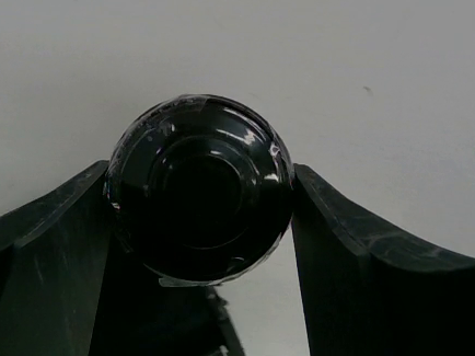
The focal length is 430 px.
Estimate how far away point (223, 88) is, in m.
0.46
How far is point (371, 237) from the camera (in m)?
0.08
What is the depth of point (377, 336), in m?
0.07
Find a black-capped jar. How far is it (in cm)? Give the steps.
Position in the image: (199, 187)
Opposite edges: (133, 122), (266, 256)
Span in pixels = sqrt((266 - 133)**2 + (256 - 122)**2) = 189 px
Actual span ~ 5.7 cm
Distance = focal length * actual span / span in pixels = 430 * 5.7 / 189 = 13.0 cm
